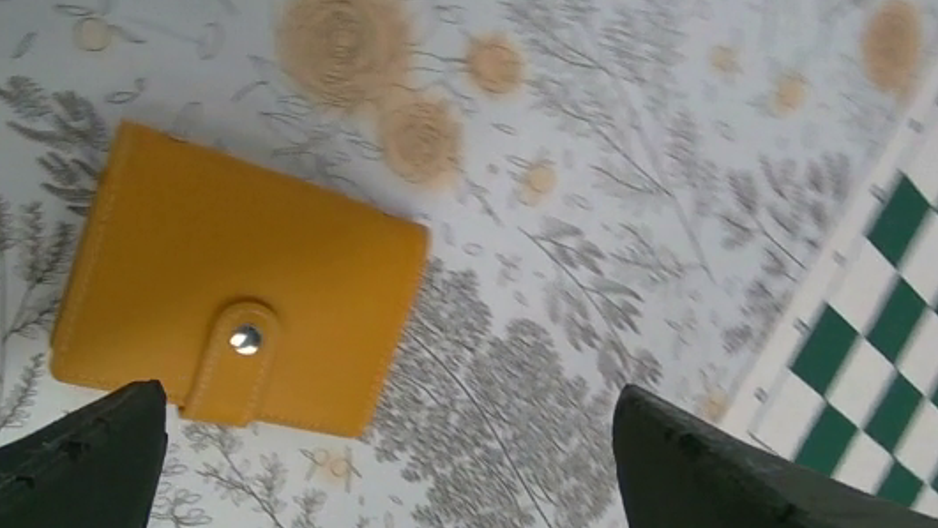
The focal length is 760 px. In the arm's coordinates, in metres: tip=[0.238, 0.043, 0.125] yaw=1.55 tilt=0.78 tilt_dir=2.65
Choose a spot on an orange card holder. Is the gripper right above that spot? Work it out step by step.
Orange card holder: at (248, 276)
Spot straight below the gripper: (262, 310)
Offset right in the picture ≈ -0.003 m
Offset up in the picture ≈ 0.011 m
Picture right, in the arm's axes = (cos(yaw), sin(yaw)) = (cos(1.55), sin(1.55)) = (0.021, 1.000)
Picture up, in the arm's axes = (-sin(yaw), cos(yaw)) = (-1.000, 0.021)
Move = offset right · picture right + offset up · picture up = -0.003 · (0.021, 1.000) + 0.011 · (-1.000, 0.021) = (-0.011, -0.003) m
Target = tip + move = (0.238, 0.043) + (-0.011, -0.003) = (0.227, 0.040) m
Distance to move = √((-0.011)² + (-0.003)²) = 0.011 m
Lined up (within 0.02 m)? 0.011 < 0.02, so yes
